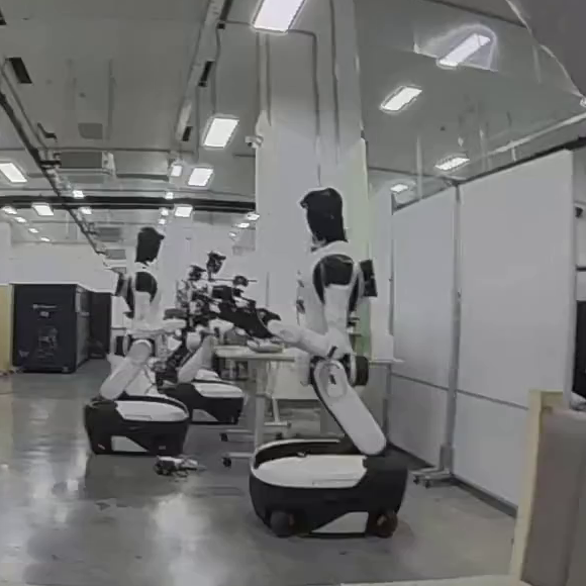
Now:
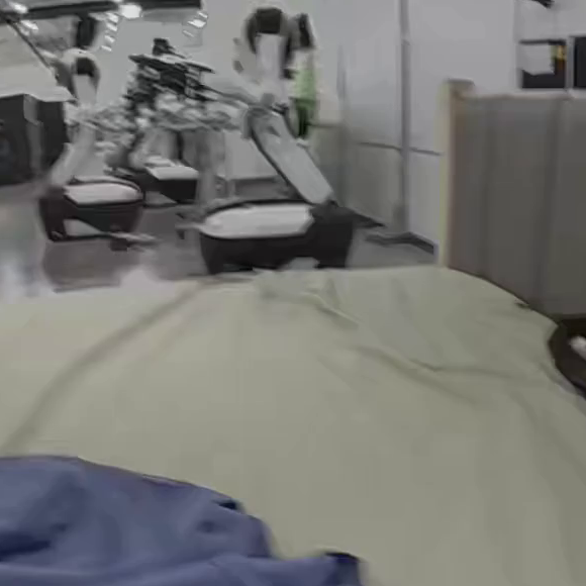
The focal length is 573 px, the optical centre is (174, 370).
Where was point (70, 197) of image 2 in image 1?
[119, 412]
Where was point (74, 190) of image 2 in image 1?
[123, 405]
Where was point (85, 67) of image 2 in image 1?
[144, 282]
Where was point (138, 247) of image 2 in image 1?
[183, 472]
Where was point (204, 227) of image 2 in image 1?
[256, 469]
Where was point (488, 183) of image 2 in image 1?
[574, 507]
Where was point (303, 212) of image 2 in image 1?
[357, 464]
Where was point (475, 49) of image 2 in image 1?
[529, 297]
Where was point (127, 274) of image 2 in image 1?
[169, 501]
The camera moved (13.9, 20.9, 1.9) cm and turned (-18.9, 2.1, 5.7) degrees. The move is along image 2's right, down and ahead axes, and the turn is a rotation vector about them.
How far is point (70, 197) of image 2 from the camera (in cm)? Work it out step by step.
In image 1: (119, 412)
Lens distortion: too large to triangulate
Depth by eye ~ 361.0 cm
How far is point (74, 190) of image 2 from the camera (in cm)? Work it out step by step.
In image 1: (123, 405)
Lens distortion: too large to triangulate
Depth by eye ~ 365.6 cm
